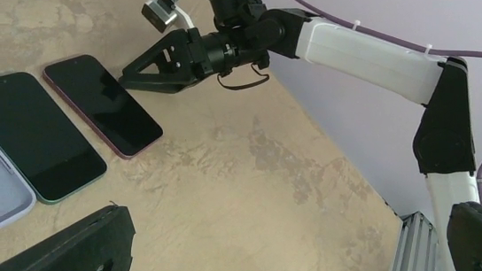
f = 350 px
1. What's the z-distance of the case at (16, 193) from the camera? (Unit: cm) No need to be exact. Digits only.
31
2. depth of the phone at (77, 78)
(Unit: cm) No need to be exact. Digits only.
42
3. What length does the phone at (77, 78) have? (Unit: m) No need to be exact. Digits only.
0.15
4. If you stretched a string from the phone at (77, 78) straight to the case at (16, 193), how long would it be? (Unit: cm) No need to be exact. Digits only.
16
